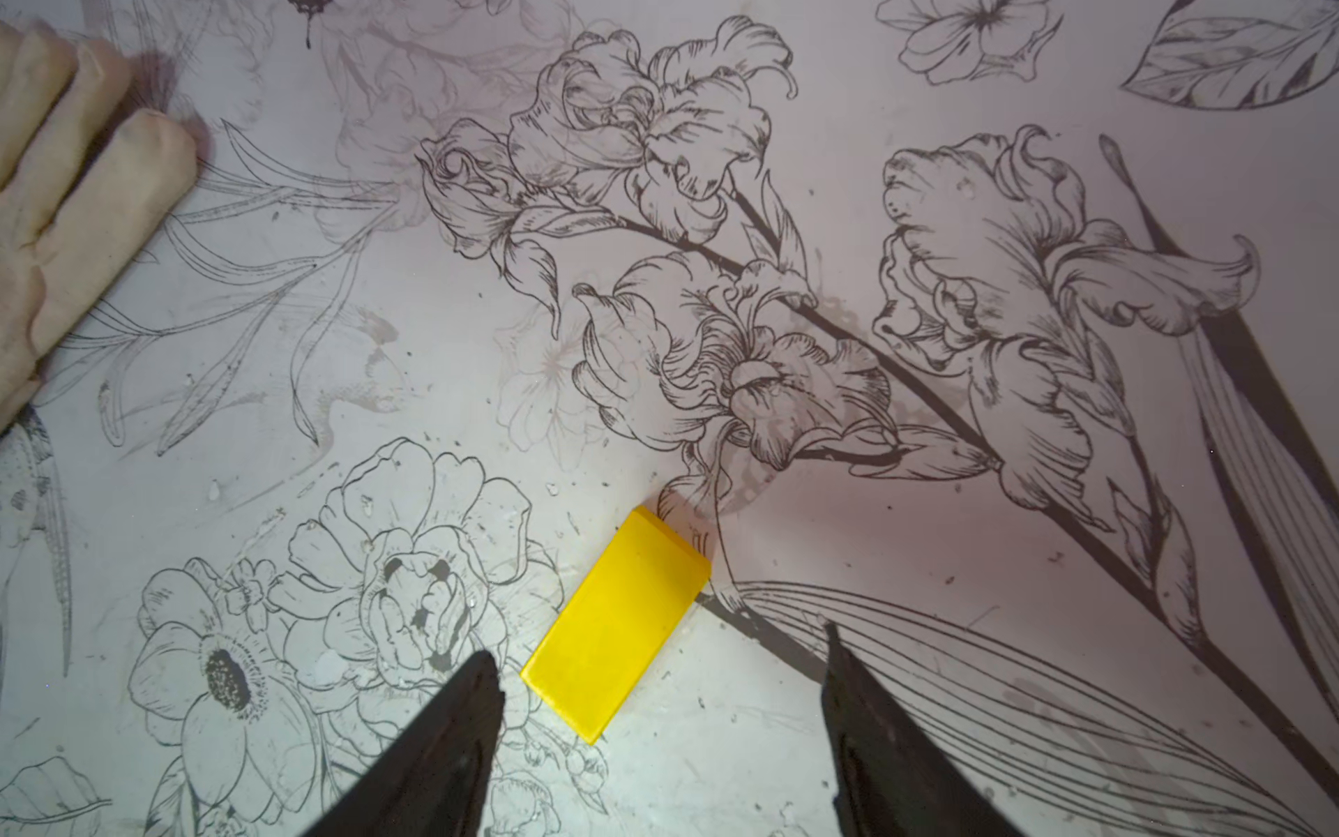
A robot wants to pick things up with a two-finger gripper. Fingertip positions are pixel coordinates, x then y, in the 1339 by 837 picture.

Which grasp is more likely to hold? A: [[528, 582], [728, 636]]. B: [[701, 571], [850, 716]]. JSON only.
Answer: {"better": "A", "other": "finger_hits_object"}

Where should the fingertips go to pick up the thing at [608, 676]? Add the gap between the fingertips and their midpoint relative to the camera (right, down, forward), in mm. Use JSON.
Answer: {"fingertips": [[560, 559], [686, 674]], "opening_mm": 53, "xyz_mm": [-12, 62, 153]}

